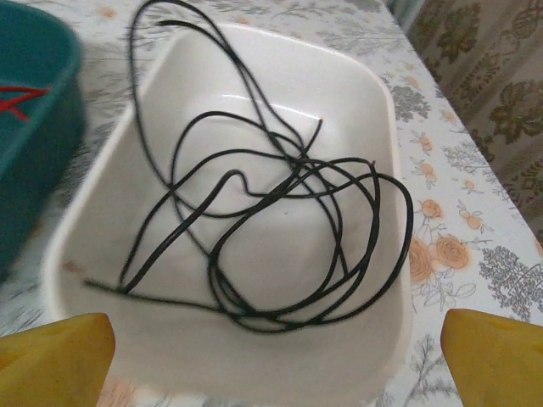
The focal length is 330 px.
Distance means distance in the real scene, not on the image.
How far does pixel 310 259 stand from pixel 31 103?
23.6 cm

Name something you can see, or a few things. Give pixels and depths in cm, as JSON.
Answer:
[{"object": "white tray", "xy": [255, 373], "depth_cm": 18.2}]

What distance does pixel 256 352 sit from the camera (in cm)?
18.9

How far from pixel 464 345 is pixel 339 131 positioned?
9.09 inches

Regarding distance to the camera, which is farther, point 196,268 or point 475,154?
point 475,154

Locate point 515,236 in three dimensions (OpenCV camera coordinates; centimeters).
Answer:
(20.6, 2.8, 27.9)

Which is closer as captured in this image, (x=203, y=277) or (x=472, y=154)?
(x=203, y=277)

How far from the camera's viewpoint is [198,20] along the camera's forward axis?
0.352 metres

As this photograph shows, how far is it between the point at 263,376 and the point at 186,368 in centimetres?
4.2

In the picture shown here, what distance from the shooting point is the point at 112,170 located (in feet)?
0.557

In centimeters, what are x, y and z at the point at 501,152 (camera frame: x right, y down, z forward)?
(25.9, -5.8, 37.3)

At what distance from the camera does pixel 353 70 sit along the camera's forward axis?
0.257m

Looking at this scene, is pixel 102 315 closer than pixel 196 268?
Yes

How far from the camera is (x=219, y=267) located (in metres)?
0.207

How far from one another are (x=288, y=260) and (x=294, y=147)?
101 millimetres

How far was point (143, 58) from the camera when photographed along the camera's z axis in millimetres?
304

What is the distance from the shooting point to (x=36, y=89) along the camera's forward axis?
0.811 feet

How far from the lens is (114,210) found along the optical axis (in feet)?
0.596
